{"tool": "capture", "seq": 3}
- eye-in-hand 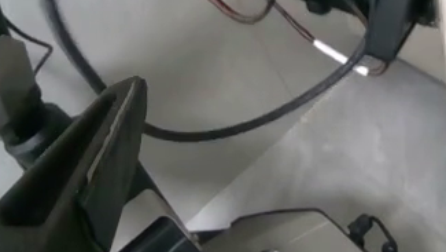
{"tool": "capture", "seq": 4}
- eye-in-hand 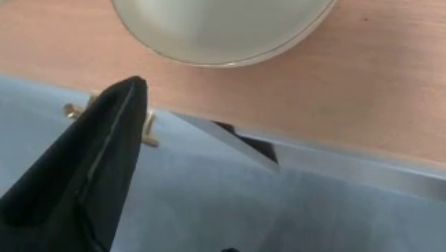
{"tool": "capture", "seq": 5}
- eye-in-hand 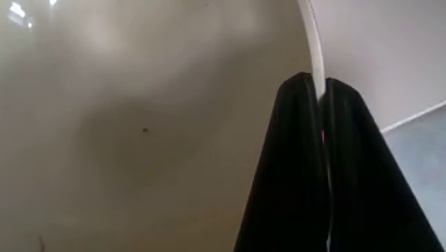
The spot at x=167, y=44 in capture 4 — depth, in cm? about 23.6 centimeters
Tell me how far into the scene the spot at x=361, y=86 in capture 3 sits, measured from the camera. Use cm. about 107.9 centimeters
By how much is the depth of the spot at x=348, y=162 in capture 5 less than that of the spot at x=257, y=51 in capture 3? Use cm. 83.2 centimeters
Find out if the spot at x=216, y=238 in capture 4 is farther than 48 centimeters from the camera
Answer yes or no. yes
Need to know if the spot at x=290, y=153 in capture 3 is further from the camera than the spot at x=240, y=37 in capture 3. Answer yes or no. yes
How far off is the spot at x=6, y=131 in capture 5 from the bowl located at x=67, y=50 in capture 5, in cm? about 4.1 centimeters
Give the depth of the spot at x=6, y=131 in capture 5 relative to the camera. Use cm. about 19.2 centimeters
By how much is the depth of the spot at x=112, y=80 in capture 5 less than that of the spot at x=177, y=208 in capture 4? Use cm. 87.2 centimeters
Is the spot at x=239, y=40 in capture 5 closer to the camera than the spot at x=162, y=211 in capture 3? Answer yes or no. yes
